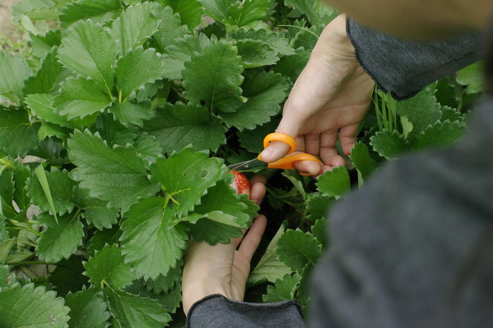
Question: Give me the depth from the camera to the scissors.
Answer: 83.3 cm

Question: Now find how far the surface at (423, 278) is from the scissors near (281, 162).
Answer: 39.4 cm

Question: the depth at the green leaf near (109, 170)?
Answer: 77.5 cm

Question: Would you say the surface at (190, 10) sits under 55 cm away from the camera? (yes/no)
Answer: no

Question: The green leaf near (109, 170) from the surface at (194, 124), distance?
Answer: 12.9 cm

